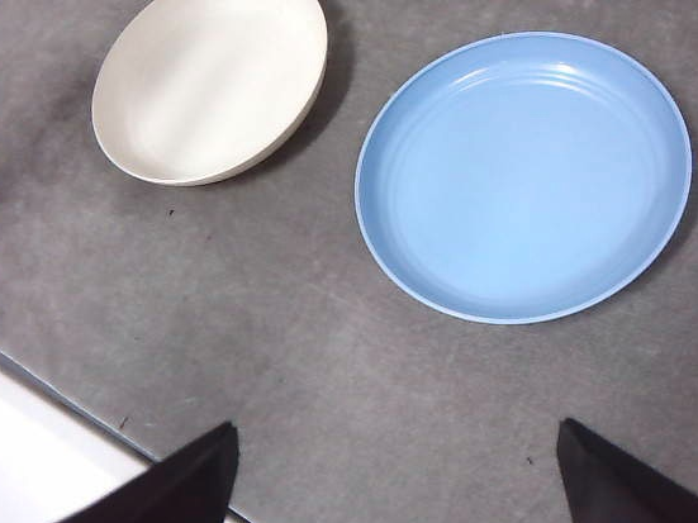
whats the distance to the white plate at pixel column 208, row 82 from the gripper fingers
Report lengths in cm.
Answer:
approximately 42.7 centimeters
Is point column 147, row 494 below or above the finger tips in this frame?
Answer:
below
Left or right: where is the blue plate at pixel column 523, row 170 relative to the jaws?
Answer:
right
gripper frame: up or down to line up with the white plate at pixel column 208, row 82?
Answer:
up
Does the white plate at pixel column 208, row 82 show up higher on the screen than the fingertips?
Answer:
yes
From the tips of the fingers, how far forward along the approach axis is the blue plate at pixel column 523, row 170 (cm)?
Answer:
approximately 27.1 centimeters
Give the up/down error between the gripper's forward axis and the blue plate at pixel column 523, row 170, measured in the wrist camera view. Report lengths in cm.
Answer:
up 1.8 centimeters
